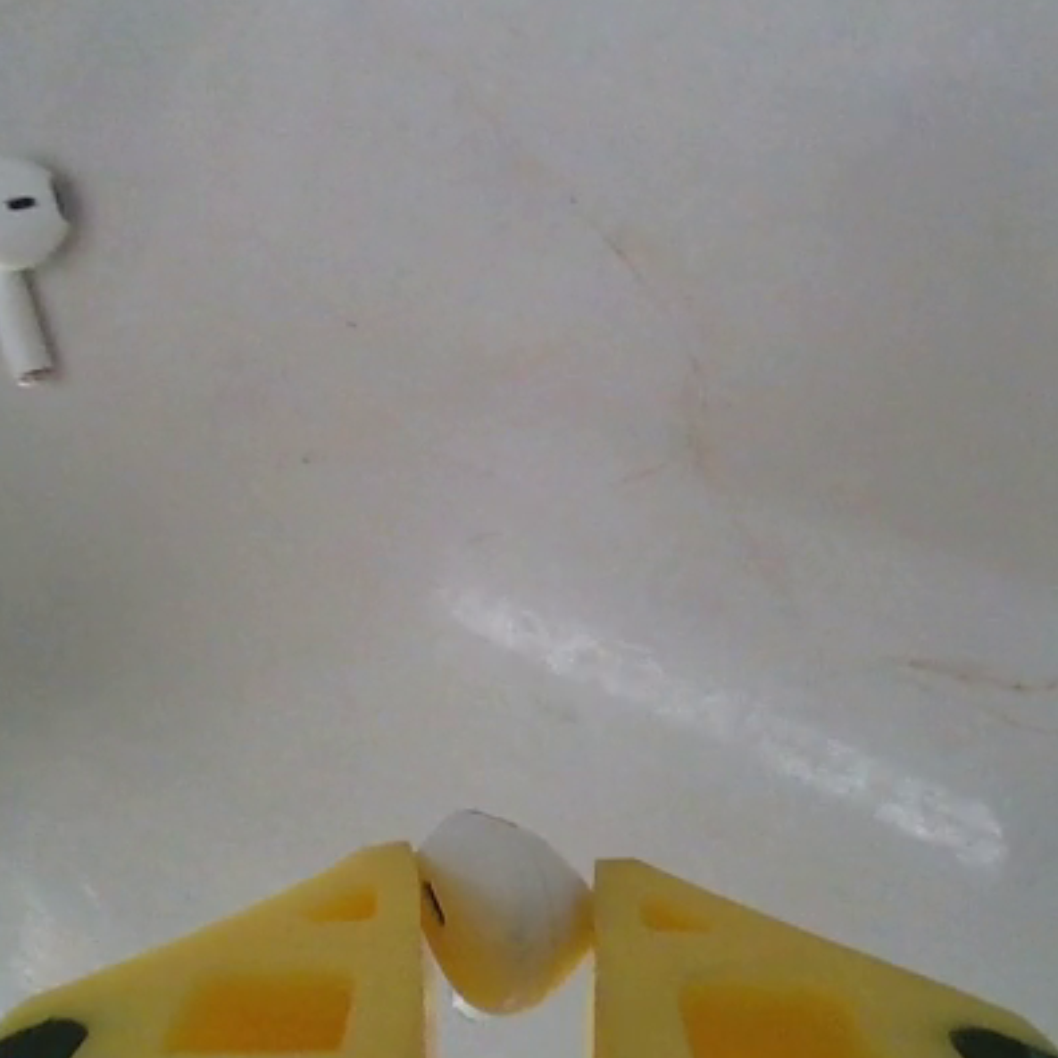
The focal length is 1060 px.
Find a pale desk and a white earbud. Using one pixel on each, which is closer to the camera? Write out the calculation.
Pale desk: at (855, 295), depth: about 12.0 cm
White earbud: at (504, 914), depth: about 8.2 cm
Comparison: 8.2 < 12.0
Closer to the camera: white earbud
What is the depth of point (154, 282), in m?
0.153
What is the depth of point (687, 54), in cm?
11.8
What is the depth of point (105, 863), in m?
0.194
